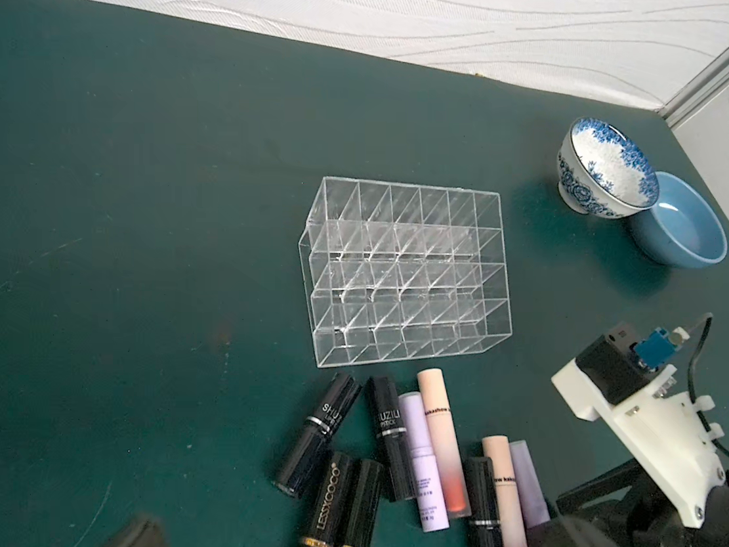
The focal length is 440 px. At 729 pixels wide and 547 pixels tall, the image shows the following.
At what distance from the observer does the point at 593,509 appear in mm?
259

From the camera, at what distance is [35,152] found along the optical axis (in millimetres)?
293

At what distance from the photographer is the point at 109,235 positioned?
11.25 inches

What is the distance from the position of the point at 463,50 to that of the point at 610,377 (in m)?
0.423

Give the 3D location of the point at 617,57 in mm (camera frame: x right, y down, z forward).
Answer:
(338, -269, 608)

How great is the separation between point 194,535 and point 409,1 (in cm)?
48.5

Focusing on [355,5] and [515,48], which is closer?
[355,5]

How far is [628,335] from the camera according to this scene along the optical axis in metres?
0.245

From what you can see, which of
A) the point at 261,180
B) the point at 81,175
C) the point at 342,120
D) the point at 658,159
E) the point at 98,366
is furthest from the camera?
the point at 658,159

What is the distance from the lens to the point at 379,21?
0.481 m

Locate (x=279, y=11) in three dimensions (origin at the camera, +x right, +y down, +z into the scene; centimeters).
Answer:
(-8.5, -24.1, 44.6)

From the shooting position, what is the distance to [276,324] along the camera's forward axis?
302 millimetres

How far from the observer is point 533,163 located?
51.4cm

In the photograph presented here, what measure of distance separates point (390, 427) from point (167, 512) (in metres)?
0.136

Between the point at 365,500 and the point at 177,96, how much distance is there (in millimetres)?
319

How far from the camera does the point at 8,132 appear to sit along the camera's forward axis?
0.961 feet

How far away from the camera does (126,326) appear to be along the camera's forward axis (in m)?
0.263

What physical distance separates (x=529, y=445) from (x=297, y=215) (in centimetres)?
24.6

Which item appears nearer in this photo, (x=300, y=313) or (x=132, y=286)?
(x=132, y=286)

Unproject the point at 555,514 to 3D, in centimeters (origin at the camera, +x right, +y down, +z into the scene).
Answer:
(13.9, 16.4, 31.6)

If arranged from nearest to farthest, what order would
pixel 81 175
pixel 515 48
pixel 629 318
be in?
pixel 81 175
pixel 629 318
pixel 515 48

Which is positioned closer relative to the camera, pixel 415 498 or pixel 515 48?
pixel 415 498

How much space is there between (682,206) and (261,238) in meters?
0.511
